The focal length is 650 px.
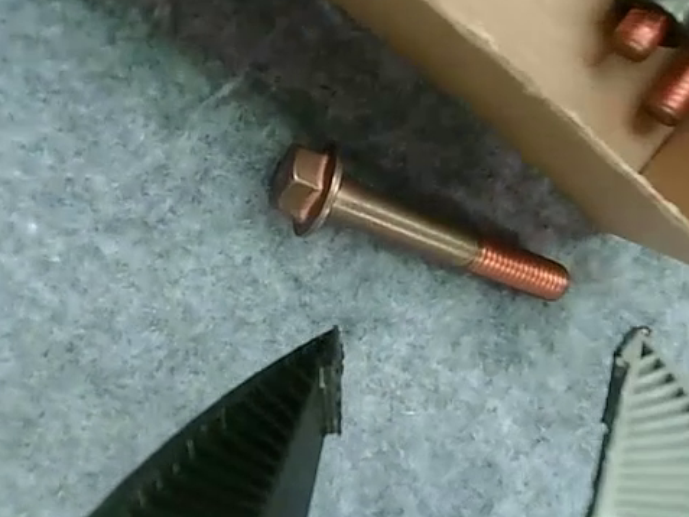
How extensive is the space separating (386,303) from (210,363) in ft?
0.145

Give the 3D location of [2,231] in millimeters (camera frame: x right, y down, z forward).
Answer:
(-70, -5, 135)

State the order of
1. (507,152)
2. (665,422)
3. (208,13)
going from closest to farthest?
(665,422), (208,13), (507,152)

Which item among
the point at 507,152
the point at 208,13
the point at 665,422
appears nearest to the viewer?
the point at 665,422

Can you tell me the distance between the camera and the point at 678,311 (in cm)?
18.3

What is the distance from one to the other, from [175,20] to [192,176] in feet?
0.105

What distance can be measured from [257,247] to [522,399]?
8.4cm

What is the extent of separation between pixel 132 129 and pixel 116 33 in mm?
19

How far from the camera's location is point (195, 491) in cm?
9.1

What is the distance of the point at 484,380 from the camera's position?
0.173 metres

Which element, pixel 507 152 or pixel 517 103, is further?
pixel 507 152

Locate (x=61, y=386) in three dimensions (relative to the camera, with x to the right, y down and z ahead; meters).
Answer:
(-0.062, 0.028, 0.145)

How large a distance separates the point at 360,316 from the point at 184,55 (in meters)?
0.071

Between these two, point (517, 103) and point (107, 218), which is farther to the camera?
point (107, 218)

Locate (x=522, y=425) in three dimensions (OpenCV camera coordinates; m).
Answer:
(0.049, 0.046, 0.179)

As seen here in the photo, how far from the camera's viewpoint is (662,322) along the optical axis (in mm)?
183

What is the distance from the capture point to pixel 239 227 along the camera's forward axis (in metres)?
0.147

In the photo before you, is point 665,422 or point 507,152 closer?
point 665,422

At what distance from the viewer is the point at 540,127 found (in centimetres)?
12.2

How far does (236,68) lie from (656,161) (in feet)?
0.338

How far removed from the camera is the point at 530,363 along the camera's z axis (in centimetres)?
17.5

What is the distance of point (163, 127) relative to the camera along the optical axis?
5.45 inches

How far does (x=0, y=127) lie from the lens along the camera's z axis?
0.131 meters
